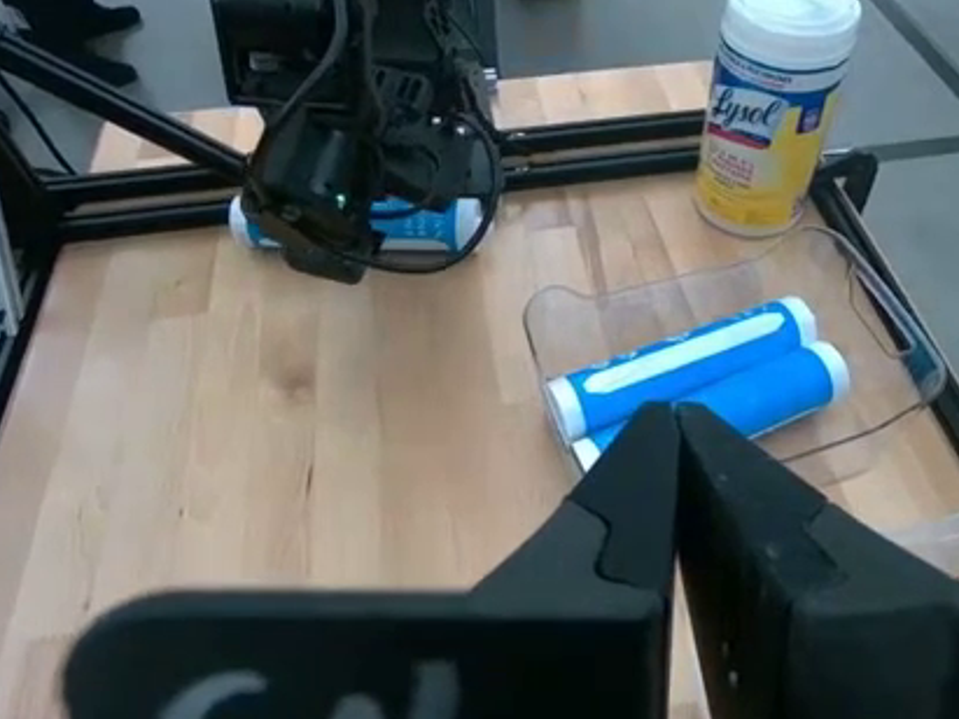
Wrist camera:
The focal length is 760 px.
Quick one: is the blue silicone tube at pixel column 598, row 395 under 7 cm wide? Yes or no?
yes
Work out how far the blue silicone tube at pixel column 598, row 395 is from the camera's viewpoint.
53.5 cm
